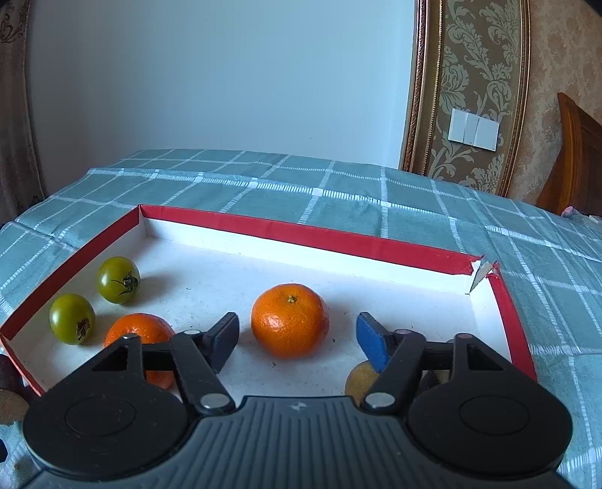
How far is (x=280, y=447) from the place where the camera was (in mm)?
43

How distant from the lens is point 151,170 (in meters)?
0.418

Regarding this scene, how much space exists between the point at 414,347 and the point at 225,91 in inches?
29.88

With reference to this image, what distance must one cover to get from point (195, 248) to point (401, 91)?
0.670m

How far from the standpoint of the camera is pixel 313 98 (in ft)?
2.168

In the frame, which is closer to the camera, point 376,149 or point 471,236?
point 471,236

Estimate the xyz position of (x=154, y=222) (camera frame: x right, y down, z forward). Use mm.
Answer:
(-139, -27, 245)

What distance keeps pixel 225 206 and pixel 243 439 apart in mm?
305

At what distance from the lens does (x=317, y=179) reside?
412 millimetres

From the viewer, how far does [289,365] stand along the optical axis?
15.3 centimetres

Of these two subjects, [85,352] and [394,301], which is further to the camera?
[394,301]

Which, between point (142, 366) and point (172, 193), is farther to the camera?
point (172, 193)

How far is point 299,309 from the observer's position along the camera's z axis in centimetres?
14.5

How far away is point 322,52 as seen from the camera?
58.9cm

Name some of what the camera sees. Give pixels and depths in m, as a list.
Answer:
- red-walled tray [308, 234]: 0.218 m
- yellowish fruit [360, 378]: 0.125 m

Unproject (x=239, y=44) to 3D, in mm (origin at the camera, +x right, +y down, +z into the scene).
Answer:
(-151, -532, 574)

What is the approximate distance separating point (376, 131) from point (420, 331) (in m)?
0.671

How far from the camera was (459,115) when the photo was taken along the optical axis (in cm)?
58.7
